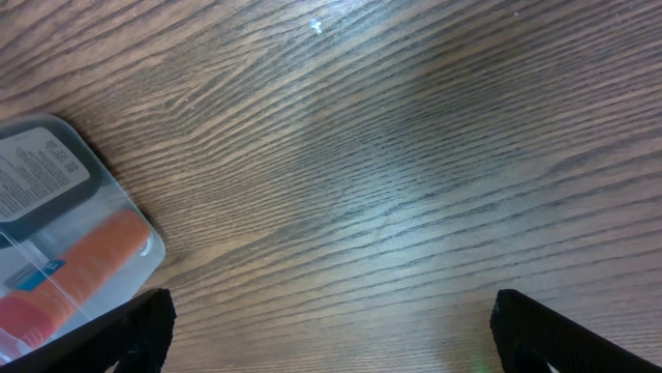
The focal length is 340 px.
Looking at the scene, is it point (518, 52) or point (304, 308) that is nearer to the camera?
point (518, 52)

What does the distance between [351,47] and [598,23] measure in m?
0.093

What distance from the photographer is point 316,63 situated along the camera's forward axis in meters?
0.151

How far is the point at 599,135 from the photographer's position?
14.2cm

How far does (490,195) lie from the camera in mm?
166

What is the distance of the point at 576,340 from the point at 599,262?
0.470 feet

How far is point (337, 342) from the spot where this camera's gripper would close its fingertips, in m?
0.173

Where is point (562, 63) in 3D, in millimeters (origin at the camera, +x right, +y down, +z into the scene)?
(93, -48, 132)

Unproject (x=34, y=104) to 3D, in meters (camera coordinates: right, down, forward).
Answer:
(-0.172, -0.047, 0.194)

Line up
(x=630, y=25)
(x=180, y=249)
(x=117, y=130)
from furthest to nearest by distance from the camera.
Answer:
(x=180, y=249) > (x=117, y=130) > (x=630, y=25)

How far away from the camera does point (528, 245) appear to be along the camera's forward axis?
6.92 inches

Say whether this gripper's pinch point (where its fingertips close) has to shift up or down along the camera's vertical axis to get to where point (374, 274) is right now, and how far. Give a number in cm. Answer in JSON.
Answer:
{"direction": "down", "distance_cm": 2.0}

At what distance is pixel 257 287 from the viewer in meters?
0.235

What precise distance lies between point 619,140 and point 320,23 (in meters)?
0.137

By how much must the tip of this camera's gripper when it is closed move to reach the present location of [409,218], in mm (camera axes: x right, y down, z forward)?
(44, -17, 87)

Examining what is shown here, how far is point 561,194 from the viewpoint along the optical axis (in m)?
0.158

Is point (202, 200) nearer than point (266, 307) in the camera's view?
Yes

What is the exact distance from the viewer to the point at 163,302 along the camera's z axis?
0.302ft

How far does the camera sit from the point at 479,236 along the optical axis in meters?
0.179

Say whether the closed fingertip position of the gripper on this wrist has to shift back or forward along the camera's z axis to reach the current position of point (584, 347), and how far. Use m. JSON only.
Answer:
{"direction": "back", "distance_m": 0.033}

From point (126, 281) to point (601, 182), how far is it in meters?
0.254

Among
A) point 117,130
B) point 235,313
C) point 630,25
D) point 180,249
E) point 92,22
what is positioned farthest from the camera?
point 235,313

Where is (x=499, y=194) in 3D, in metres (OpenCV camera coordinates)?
(0.084, 0.005, 0.165)

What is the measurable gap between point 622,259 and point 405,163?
121 millimetres

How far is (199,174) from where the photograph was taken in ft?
0.643

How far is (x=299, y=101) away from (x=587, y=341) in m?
0.136
